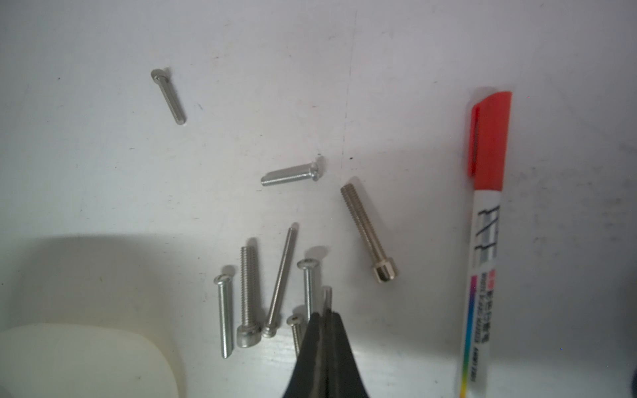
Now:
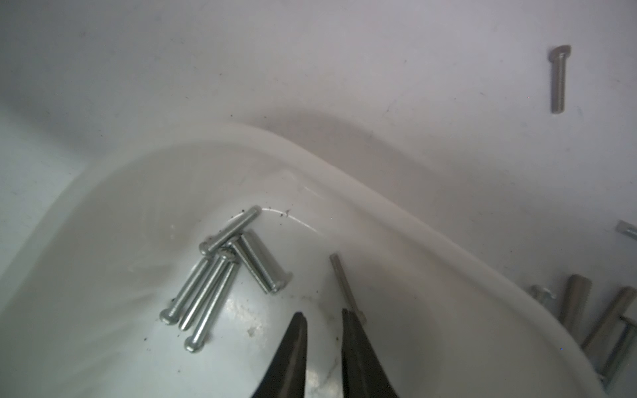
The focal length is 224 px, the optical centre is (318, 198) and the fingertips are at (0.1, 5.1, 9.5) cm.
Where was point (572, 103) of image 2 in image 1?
[192, 103]
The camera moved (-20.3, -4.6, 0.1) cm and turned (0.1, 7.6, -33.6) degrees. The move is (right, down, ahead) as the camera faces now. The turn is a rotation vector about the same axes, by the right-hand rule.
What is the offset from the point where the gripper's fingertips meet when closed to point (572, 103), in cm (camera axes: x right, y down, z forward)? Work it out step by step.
Same point in image 1: (192, 103)
Lens distortion: small
Corrected for the turn = (192, 103) rotated by (-0.1, -7.6, 33.6) degrees = (233, 31)
Shift in x = 233 - 572 = -339 px
Pixels from centre = 233 - 318 = -85 px
Depth = (focal length · move right - pixels from centre · move ahead) / shift = (224 · (-20.3) - (-85) · 0.1) / (-339) = (-4547.2 - (-8.5)) / (-339) = -4538.7 / (-339) = 13.4 cm
Right of the camera ≈ 15.3 cm
Down from the camera ≈ -5.3 cm
From the fingertips = (right, down, depth) - fingertips = (15.3, -5.3, 13.4) - (0.1, 5.1, 9.5) = (15.2, -10.4, 3.9) cm
Between the fingers? no
